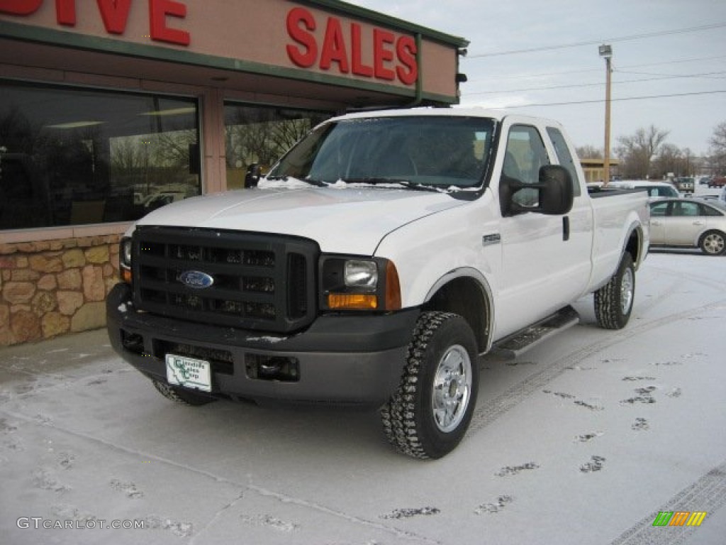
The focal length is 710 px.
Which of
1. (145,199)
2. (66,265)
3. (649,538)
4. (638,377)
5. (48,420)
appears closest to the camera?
(649,538)

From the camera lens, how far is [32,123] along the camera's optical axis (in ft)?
24.4

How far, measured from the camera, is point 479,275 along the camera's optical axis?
13.9 feet

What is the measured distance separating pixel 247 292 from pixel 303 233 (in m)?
0.42

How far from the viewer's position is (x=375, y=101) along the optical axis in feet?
37.4

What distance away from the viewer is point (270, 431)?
448 centimetres

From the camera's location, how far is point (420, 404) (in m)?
3.71

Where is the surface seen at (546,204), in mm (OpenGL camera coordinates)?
(1162, 432, -4473)

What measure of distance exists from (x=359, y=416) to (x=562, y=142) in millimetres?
2995

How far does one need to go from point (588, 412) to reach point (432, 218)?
6.35 feet

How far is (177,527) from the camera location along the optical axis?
3.25 metres

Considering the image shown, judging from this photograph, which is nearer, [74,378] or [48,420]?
[48,420]

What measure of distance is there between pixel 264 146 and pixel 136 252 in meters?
6.72

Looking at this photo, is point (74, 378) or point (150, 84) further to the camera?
point (150, 84)

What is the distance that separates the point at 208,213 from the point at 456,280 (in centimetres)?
152

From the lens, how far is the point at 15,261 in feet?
22.5

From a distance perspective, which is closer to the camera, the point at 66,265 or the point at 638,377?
the point at 638,377

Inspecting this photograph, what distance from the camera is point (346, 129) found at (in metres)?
5.39

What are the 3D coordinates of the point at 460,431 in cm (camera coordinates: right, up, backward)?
(57, -93, -414)

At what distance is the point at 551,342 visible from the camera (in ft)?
22.7

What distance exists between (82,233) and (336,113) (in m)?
5.19

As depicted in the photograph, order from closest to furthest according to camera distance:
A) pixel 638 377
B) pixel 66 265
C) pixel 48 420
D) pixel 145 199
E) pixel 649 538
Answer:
pixel 649 538 < pixel 48 420 < pixel 638 377 < pixel 66 265 < pixel 145 199

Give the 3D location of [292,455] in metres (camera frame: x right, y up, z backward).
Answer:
(-0.41, -1.06, -4.10)
